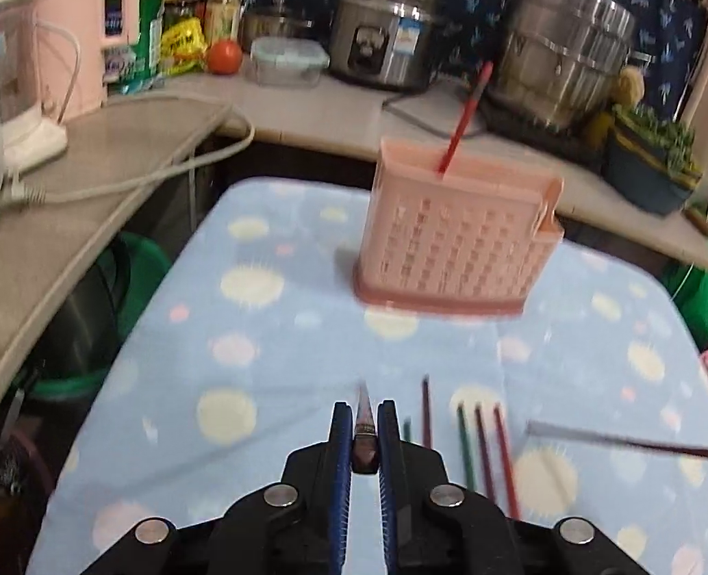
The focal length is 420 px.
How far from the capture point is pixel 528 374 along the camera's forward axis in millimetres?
372

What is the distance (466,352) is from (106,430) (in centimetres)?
31.8

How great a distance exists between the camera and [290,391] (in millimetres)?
322

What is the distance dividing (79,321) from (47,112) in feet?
1.009

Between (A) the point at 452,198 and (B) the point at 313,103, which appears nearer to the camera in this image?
(A) the point at 452,198

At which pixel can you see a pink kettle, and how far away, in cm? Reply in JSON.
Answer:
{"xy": [89, 37], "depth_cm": 43.4}

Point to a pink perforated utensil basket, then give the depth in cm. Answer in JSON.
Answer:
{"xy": [455, 249], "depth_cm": 36.4}

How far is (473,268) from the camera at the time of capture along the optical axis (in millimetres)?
380

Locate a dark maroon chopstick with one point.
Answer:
(364, 439)

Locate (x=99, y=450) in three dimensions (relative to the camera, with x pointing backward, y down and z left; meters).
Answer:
(-0.249, 0.116, 0.186)

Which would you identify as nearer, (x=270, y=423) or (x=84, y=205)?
(x=270, y=423)

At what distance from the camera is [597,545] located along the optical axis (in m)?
0.052

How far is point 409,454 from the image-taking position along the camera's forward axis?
0.091 m

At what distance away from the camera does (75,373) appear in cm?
48.5

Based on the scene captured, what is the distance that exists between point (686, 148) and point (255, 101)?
2.699 feet

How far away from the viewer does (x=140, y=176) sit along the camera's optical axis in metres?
0.394

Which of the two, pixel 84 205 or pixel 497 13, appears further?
pixel 497 13

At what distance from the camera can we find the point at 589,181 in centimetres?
73.6

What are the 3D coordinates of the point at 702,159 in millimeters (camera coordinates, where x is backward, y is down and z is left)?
(-848, -376, -980)

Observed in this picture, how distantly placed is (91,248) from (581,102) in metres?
0.851
